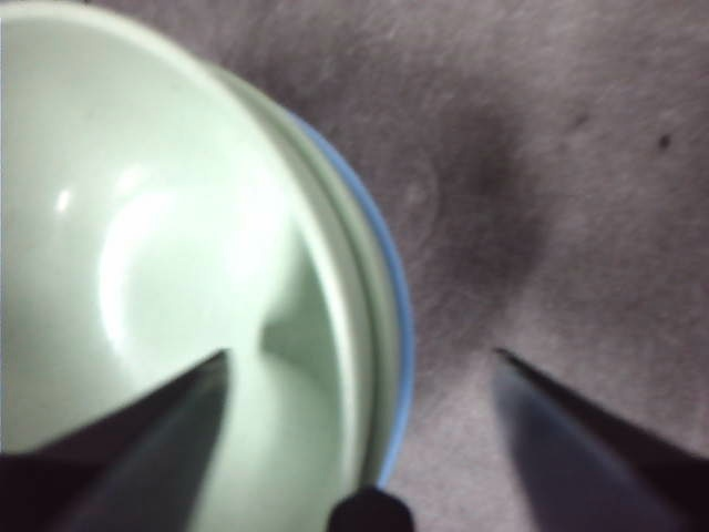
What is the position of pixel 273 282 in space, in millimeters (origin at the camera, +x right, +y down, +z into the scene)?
(-26, 5, 145)

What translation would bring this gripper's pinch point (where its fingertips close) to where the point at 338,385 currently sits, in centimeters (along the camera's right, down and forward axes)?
(-0.7, 0.7, 0.4)

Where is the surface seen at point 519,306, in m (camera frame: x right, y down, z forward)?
(0.050, 0.014, 0.160)

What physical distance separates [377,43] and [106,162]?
9.5cm

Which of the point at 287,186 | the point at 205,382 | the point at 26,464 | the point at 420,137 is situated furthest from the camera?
the point at 420,137

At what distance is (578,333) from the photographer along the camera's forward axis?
155mm

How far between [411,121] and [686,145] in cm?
8.2

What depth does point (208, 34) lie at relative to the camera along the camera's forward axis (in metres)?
0.189

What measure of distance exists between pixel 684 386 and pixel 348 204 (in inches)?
4.65

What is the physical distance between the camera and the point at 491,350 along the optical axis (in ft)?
0.534

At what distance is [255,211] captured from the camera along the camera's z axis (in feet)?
0.466

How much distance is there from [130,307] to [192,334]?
0.88 inches

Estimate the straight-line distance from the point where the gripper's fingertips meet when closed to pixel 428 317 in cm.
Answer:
4.2

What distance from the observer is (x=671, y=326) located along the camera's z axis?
0.486 ft

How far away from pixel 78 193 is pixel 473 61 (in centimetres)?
12.9

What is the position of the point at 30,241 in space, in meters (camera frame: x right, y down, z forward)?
(-0.100, -0.007, 0.150)

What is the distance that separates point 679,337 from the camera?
148 mm

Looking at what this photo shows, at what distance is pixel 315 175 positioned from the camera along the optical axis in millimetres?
97

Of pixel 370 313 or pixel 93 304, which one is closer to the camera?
pixel 370 313

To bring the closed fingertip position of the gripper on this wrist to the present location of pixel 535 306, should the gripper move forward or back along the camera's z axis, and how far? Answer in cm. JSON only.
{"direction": "forward", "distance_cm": 2.5}

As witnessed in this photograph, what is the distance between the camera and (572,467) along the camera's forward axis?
94 millimetres

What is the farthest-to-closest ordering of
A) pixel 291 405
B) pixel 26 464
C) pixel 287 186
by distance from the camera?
pixel 291 405 → pixel 287 186 → pixel 26 464

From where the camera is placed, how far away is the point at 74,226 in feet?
0.498

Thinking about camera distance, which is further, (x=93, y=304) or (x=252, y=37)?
(x=252, y=37)

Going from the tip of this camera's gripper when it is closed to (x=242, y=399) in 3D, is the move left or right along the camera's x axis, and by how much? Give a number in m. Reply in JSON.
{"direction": "left", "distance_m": 0.036}

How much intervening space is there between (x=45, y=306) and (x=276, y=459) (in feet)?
0.280

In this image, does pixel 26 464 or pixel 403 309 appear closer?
pixel 26 464
